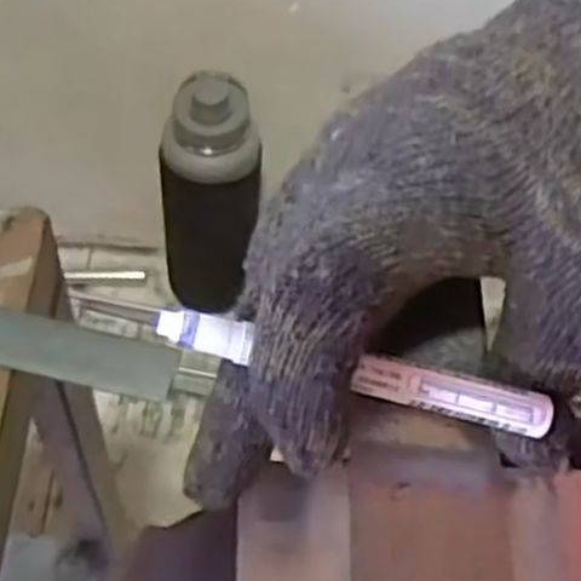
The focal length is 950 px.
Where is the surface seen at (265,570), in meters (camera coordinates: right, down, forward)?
(-0.007, 0.074, 0.253)

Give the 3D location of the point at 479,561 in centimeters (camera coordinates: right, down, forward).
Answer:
(5.1, 7.3, 25.9)

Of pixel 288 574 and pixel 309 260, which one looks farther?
pixel 288 574

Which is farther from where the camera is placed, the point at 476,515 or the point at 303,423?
the point at 476,515

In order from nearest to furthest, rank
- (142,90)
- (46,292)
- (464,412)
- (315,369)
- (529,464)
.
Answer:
(315,369)
(464,412)
(529,464)
(46,292)
(142,90)

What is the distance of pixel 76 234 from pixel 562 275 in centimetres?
88.7

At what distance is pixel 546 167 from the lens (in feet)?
0.775

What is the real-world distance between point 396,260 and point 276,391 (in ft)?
0.135

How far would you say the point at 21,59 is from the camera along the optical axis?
2.864 ft

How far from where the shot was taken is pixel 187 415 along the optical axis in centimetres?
96.4

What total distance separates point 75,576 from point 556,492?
1.776 feet

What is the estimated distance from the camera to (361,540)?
259mm

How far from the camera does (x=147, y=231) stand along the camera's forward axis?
42.37 inches

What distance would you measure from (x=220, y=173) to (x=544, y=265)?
0.639 meters

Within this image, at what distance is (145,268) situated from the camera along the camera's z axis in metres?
1.062

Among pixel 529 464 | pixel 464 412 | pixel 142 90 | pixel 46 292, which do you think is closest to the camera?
pixel 464 412

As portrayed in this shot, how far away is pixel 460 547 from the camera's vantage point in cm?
26.0

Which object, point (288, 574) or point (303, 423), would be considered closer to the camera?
point (303, 423)

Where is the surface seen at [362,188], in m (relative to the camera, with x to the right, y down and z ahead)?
(0.017, -0.025, 0.232)

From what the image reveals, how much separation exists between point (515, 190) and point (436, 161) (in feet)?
0.070

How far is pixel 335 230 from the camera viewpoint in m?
0.223

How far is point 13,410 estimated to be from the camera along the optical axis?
1.223ft

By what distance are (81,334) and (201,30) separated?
53.6 cm
